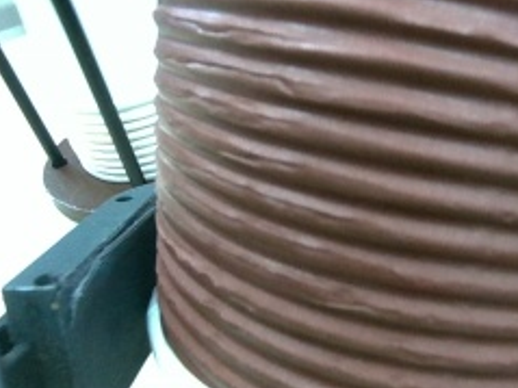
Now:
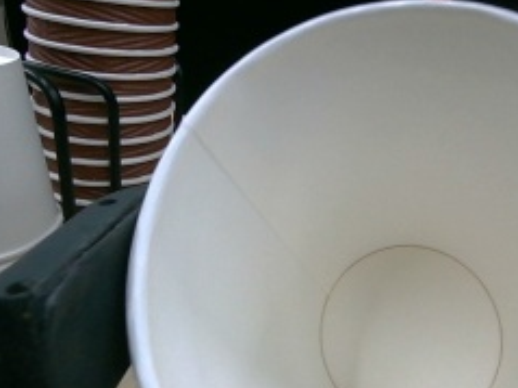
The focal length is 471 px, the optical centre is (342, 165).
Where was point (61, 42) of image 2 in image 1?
out of view
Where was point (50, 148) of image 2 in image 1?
out of view
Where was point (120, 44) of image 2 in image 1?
out of view
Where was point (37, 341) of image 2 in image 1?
on the gripper
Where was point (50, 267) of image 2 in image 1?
on the gripper
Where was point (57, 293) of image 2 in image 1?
on the gripper
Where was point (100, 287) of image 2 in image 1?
on the gripper
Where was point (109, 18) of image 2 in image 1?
out of view
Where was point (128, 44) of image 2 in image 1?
out of view
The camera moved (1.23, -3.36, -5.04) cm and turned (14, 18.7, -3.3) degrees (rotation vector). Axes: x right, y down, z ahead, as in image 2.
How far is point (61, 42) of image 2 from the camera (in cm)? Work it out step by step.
Same point in image 1: out of view, so can't triangulate
Estimated depth ≈ 26.2 cm
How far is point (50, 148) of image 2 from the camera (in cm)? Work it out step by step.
Same point in image 1: out of view, so can't triangulate
Estimated depth ≈ 28.0 cm
